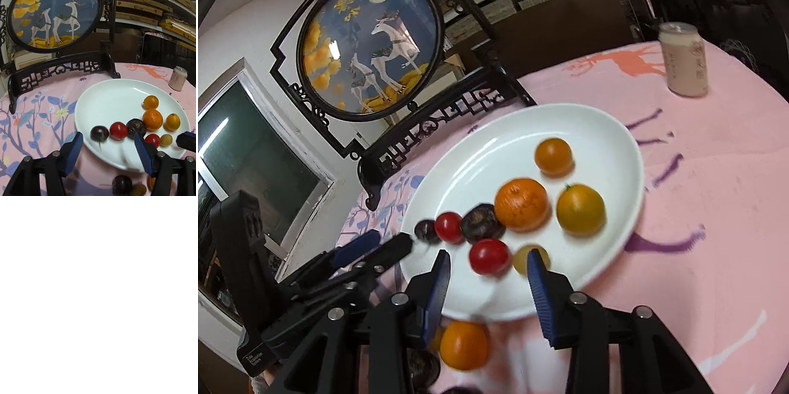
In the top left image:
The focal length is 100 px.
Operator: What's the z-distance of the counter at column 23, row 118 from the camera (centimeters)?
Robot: Maybe 20.5 cm.
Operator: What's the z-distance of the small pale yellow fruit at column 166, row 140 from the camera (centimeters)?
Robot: Maybe 16.3 cm.
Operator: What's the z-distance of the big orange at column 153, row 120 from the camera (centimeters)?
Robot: Maybe 18.4 cm.
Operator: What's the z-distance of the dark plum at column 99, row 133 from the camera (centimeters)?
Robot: Maybe 16.4 cm.
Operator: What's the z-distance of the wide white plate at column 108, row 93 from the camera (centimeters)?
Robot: Maybe 27.7 cm.
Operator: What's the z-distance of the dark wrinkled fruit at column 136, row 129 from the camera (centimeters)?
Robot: Maybe 17.7 cm.
